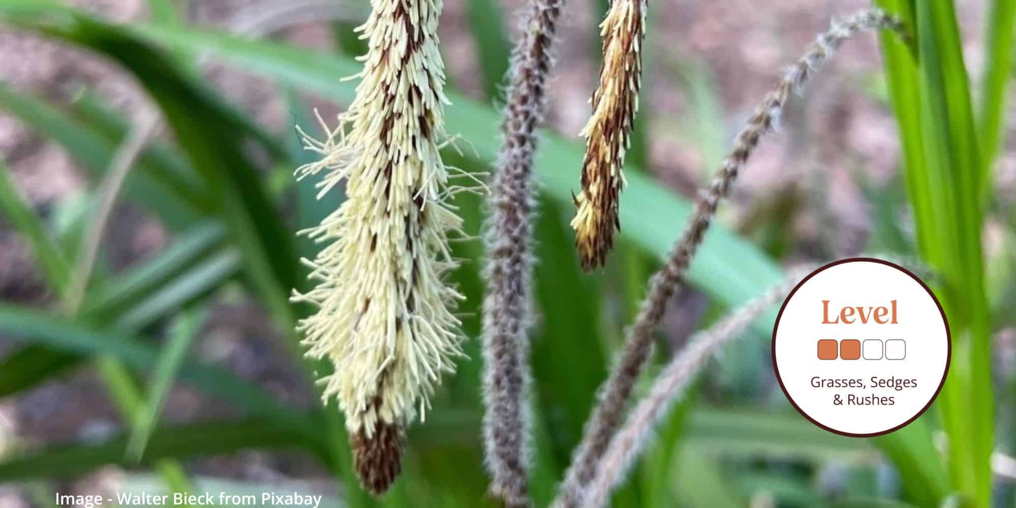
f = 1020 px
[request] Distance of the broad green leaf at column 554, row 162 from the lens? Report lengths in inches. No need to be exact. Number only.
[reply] 5
